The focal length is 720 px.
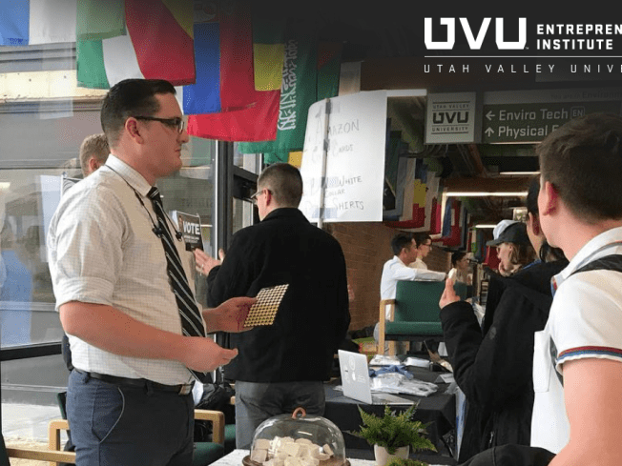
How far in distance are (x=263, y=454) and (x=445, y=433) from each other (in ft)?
6.00

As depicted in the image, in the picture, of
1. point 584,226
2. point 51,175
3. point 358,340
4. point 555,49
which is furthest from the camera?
point 358,340

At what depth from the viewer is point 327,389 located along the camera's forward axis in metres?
4.06

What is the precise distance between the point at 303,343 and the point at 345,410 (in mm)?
430

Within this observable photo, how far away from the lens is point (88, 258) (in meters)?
1.94

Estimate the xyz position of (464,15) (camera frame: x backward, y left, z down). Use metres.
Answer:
(-5.92, -1.25, -1.78)

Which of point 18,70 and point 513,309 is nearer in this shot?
point 513,309

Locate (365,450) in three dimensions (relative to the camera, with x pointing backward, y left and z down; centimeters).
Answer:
(-333, -25, 100)

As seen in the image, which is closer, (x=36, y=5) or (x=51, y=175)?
(x=36, y=5)

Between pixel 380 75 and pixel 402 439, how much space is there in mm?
5211

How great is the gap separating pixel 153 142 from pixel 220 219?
436 cm

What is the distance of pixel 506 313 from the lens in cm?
202

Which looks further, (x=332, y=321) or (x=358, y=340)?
(x=358, y=340)

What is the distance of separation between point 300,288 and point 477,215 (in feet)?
65.9

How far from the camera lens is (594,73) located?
702 centimetres

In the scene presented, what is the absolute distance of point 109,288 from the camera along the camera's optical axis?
6.38ft

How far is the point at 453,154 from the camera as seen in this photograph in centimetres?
1128

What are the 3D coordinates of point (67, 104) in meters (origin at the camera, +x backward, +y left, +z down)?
(-4.32, 1.47, -0.78)

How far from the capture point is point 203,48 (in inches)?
167

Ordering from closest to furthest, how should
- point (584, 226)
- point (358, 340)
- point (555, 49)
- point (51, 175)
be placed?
1. point (584, 226)
2. point (51, 175)
3. point (555, 49)
4. point (358, 340)

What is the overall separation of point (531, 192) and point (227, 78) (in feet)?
8.17

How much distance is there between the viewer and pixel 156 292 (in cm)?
210

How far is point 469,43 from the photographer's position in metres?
6.32
